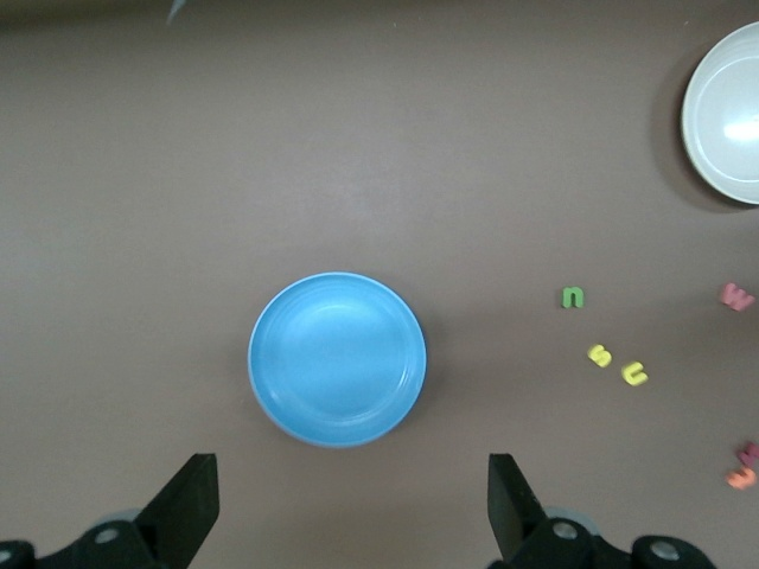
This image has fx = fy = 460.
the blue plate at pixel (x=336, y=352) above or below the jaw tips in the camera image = above
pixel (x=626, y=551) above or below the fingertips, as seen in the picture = below
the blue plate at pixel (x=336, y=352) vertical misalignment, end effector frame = 4.3 cm down
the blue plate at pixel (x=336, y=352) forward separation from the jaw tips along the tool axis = 36.5 cm
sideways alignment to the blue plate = 4.4 cm left
